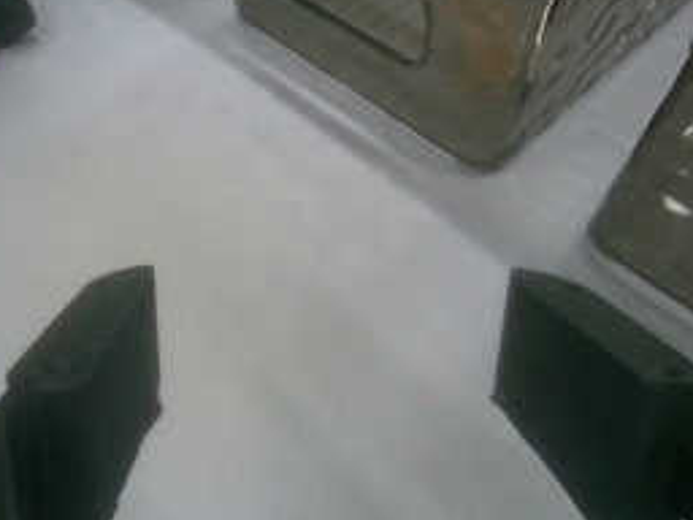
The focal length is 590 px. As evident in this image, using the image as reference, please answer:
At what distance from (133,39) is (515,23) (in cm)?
18.5

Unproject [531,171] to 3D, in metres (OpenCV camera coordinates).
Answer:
(0.067, -0.032, 0.227)

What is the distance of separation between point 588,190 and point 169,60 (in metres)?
0.185

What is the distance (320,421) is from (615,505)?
0.110 meters

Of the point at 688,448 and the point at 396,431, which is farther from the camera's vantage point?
the point at 396,431

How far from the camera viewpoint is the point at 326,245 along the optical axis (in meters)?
0.211

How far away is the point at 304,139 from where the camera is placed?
237 mm

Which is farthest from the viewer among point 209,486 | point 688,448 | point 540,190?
point 540,190

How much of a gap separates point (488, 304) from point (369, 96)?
99mm

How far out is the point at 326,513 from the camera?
0.539 ft

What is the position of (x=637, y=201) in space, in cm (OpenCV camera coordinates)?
(8.3, -1.7, 18.1)

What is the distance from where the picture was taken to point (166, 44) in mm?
270

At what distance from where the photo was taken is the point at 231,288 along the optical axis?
0.201 m

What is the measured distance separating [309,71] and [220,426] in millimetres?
158

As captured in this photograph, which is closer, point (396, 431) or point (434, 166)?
point (396, 431)

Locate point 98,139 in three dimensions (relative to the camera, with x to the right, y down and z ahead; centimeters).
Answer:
(-10.5, -5.1, 23.9)

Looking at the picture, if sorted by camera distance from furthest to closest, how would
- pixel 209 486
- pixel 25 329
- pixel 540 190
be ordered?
pixel 540 190
pixel 25 329
pixel 209 486

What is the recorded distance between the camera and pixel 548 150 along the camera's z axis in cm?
23.2

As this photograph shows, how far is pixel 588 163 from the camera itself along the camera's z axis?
0.228 metres

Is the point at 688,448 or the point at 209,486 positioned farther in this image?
the point at 209,486

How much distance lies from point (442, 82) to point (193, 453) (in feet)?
0.477

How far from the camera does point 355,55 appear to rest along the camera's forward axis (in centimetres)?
22.9

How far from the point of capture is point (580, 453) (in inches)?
3.32
